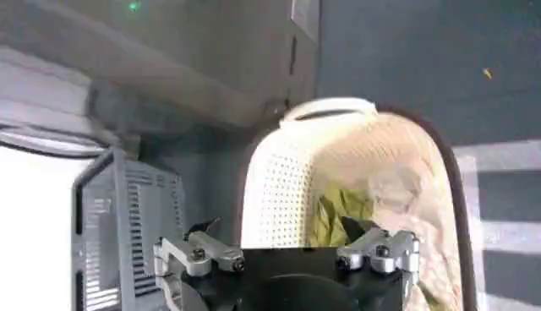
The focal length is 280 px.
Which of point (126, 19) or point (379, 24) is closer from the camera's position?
point (126, 19)

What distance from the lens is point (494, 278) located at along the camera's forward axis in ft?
1.354

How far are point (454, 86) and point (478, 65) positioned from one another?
0.151ft

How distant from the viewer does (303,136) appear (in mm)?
447

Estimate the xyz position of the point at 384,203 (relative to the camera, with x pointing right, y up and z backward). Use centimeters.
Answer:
(19.5, -7.6, -48.0)

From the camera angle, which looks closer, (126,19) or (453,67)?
(126,19)

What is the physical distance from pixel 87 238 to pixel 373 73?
809 millimetres

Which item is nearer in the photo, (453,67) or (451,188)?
(451,188)

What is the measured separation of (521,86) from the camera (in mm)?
422

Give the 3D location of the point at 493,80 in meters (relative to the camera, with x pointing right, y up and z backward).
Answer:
(0.357, 0.126, -0.445)

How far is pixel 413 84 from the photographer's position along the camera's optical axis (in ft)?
1.707

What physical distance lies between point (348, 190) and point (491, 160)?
0.224 meters

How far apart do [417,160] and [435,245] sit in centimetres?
13.9

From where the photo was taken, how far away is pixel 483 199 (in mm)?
431

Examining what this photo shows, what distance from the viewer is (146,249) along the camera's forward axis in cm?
65.1

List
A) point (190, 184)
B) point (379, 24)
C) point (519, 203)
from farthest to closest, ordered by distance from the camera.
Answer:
1. point (190, 184)
2. point (379, 24)
3. point (519, 203)

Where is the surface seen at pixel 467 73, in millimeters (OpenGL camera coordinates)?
(332, 145, -470)

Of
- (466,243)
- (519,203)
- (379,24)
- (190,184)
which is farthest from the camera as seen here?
(190,184)

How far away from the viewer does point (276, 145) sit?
0.447 metres

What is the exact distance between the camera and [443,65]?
49.5 centimetres

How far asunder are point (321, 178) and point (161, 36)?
1.184 feet

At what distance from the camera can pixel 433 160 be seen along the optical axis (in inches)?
16.68

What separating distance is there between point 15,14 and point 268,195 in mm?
359
